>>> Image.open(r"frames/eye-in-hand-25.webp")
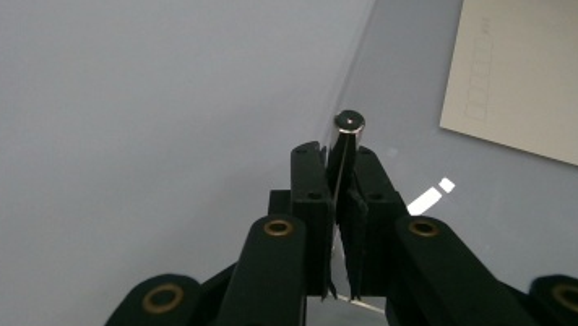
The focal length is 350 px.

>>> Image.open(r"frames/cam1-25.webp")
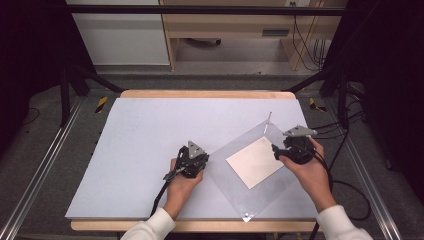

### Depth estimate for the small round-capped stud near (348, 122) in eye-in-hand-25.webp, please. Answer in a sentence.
That's 0.079 meters.

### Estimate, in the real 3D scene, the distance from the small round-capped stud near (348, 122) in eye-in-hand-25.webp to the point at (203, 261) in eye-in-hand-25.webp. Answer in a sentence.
It's about 0.076 meters.

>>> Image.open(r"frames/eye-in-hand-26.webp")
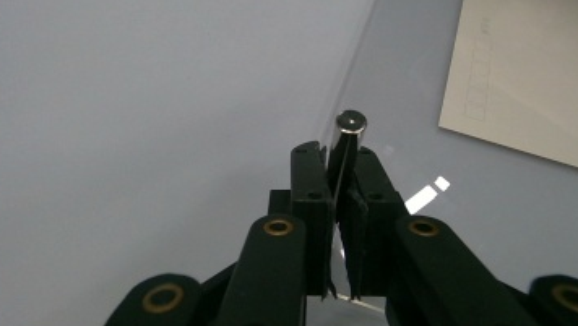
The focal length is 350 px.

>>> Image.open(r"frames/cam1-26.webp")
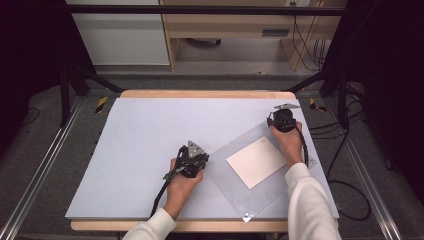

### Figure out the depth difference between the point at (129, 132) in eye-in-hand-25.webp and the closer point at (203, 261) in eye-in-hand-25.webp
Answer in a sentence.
It's 0.033 meters deeper.

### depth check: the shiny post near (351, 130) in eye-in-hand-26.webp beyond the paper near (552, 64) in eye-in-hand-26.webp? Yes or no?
No

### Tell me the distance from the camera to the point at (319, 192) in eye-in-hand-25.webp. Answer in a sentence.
That's 0.084 meters.

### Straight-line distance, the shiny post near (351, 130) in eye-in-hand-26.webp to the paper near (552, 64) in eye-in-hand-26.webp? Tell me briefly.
Approximately 0.166 meters.

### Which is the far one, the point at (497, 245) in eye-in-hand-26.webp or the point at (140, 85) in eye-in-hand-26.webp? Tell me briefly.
Probably the point at (140, 85) in eye-in-hand-26.webp.

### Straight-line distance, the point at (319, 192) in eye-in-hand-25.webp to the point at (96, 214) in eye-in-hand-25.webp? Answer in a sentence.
It comes to 0.096 meters.

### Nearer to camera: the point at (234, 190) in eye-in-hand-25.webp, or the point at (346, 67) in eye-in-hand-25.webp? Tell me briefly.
Should be the point at (234, 190) in eye-in-hand-25.webp.

